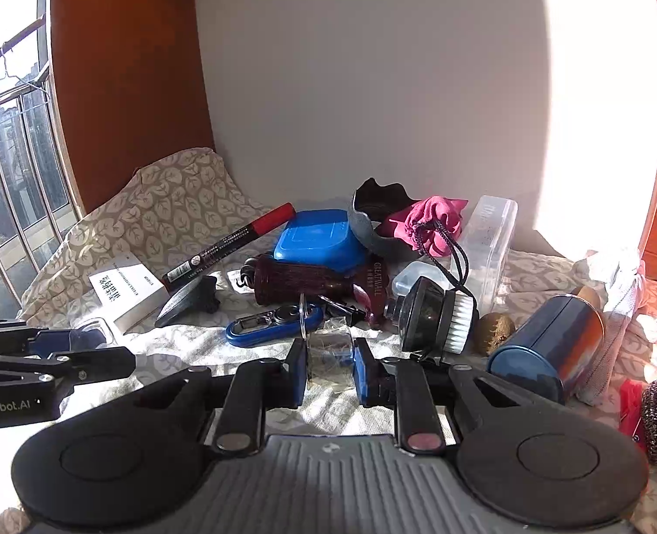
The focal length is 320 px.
* **depth of the point at [449, 96]:** 22 centimetres
* **the point at [169, 202] → the point at [449, 96] length:** 31 centimetres
* **the point at [158, 173] z-depth:** 32 centimetres
* **the point at [169, 202]/the point at [565, 111] farther from lens:** the point at [169, 202]
* **closer to camera (the point at [216, 319] vs the point at [514, 330]):** the point at [514, 330]
* **range to the point at [206, 516]:** 4 centimetres
